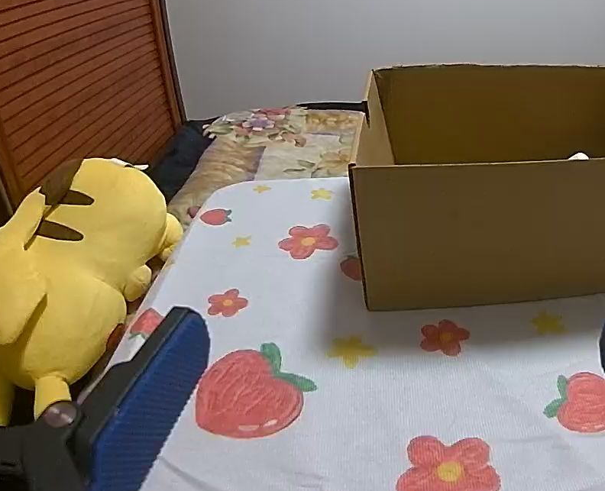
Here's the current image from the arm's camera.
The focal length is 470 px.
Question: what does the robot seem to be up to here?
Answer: maybe putting things in or taking them out of a box

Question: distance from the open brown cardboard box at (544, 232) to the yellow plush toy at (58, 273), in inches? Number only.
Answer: 24.1

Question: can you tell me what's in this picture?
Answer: an open cardboard box sits on a white cloth printed with strawberries and flowers, with a big yellow plush toy lying off to the left and a gripper finger in front.

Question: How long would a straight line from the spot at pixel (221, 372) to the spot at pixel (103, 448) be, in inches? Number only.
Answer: 10.2

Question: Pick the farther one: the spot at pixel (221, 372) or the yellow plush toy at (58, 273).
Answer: yellow plush toy at (58, 273)

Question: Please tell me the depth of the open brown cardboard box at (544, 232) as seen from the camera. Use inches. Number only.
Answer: 11.1

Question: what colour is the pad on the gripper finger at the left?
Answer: blue

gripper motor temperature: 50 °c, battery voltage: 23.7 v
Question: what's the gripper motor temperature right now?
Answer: it's 50 °c

